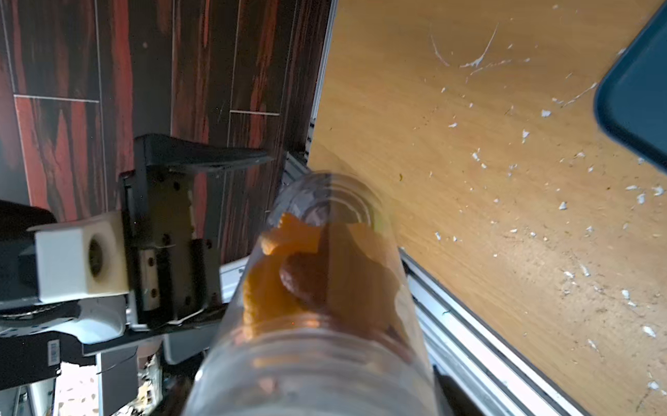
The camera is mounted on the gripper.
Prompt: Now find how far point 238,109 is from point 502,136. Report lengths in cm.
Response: 49.0

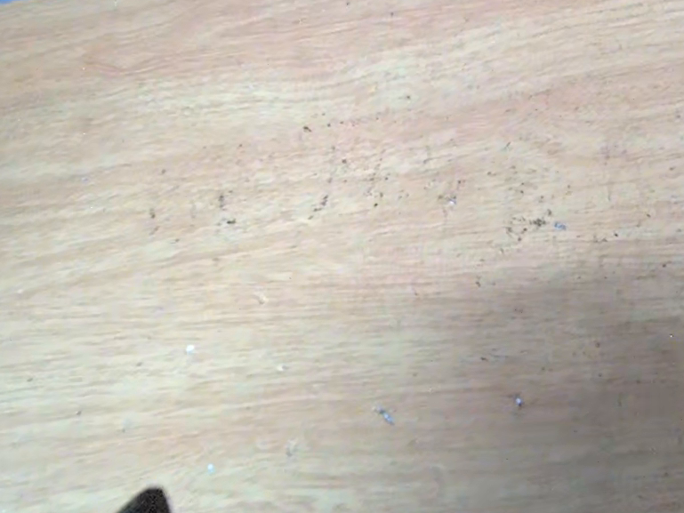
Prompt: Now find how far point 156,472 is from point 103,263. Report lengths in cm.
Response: 9.3

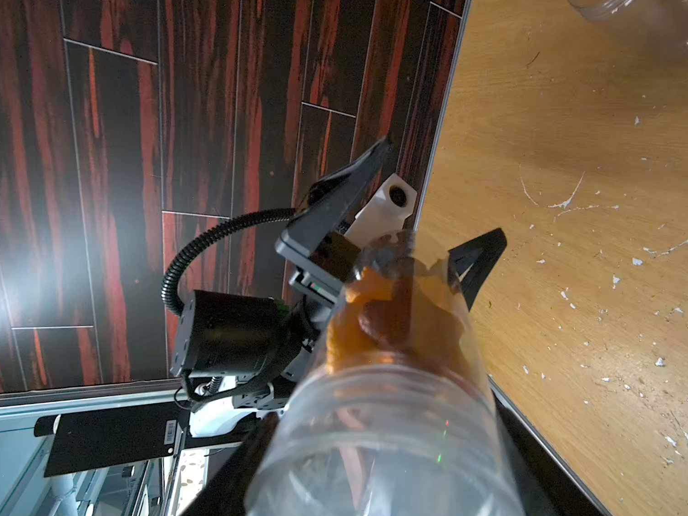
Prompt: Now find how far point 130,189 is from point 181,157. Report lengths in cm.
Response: 10.2

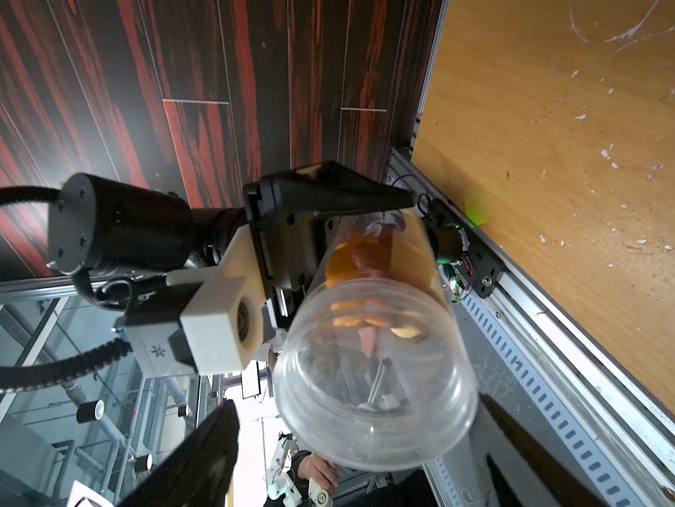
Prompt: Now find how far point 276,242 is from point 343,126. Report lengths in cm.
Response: 53.3

